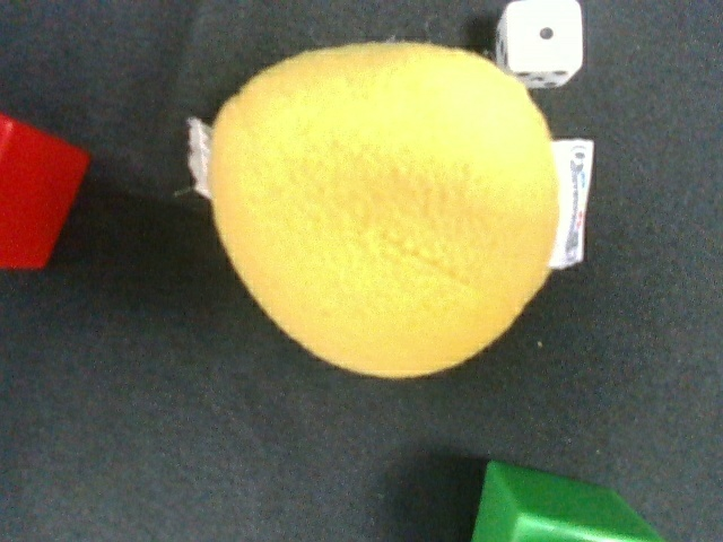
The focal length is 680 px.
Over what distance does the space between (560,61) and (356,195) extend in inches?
2.85

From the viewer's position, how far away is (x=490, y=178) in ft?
0.37

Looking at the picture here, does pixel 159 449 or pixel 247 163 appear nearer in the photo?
pixel 247 163

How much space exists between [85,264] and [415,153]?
0.330 feet

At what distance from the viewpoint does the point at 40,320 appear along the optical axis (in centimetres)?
17.2

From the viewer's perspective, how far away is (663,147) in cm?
16.9

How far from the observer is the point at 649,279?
168mm

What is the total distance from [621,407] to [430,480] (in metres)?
0.05

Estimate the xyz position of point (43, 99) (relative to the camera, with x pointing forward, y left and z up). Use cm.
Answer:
(17.3, 8.0, 4.3)

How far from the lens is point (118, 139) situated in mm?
172

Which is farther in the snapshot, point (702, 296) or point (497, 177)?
point (702, 296)

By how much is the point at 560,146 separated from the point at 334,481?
0.314 ft

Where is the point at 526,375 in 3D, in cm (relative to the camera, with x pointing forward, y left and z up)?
(16.8, -4.0, -2.5)

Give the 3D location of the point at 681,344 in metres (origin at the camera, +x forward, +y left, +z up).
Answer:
(0.168, -0.077, -0.018)

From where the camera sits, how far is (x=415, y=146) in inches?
4.34

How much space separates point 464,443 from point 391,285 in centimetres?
7.2

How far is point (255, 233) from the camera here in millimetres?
118

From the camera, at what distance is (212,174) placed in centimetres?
12.7

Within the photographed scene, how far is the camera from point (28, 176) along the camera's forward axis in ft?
0.49

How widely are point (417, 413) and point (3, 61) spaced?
0.14 m

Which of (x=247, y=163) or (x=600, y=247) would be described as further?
(x=600, y=247)
